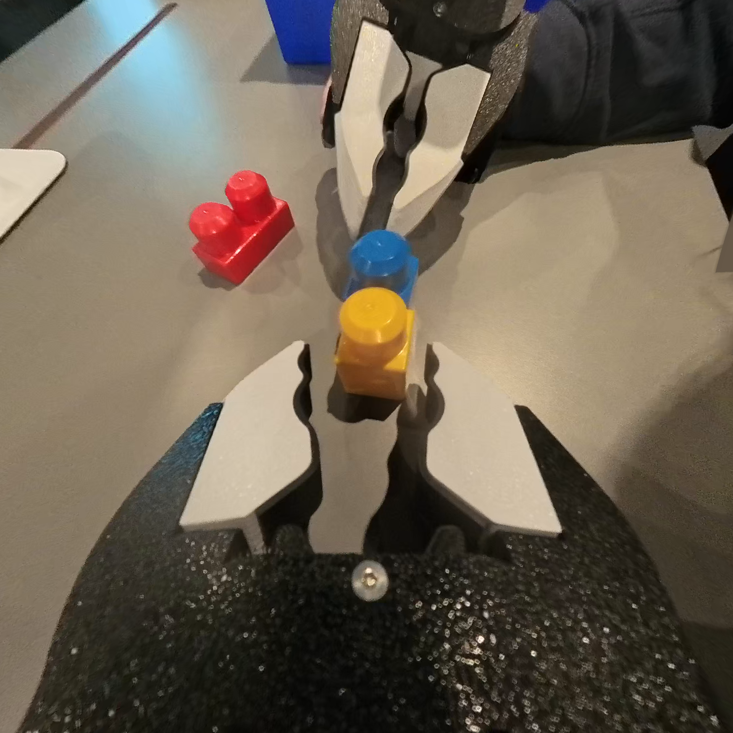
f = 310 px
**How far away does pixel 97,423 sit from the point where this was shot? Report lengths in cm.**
17.2

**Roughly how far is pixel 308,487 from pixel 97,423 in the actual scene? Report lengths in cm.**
17.0

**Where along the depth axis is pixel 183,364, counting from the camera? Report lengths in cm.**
18.4

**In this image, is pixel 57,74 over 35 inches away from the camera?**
No.

